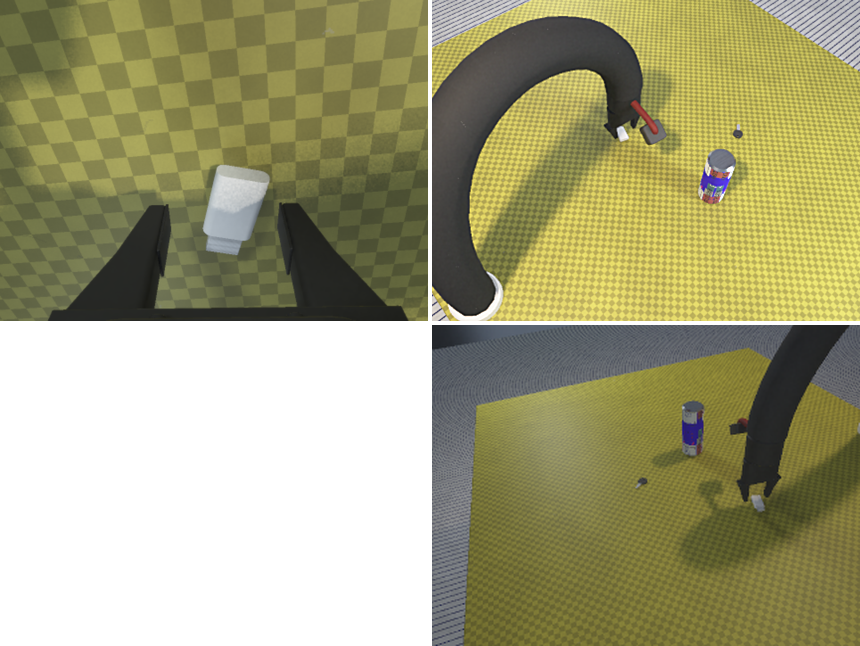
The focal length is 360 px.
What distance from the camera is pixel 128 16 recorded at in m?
0.11

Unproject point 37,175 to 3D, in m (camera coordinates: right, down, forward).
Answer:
(-0.073, 0.006, 0.147)

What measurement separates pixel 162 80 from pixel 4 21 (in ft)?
0.17

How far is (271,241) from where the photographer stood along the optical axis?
6.51 inches

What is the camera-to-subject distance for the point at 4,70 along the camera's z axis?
122mm

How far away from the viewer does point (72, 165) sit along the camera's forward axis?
14.4 centimetres

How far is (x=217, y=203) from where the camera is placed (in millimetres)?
143

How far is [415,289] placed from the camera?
0.597 feet

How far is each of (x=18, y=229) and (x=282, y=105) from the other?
0.13 m

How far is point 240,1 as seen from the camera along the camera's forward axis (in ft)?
0.35

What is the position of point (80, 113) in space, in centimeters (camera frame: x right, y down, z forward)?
(-4.9, -1.7, 13.0)

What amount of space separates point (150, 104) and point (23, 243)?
10.0 centimetres

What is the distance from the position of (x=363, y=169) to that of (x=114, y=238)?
4.49 inches

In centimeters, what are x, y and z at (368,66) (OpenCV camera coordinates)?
(5.1, -3.1, 11.7)

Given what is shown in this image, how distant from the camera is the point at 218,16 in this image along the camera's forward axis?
0.360ft

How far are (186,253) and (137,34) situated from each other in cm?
10.4

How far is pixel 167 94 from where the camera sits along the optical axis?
12.5 cm

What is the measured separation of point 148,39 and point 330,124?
7.0cm
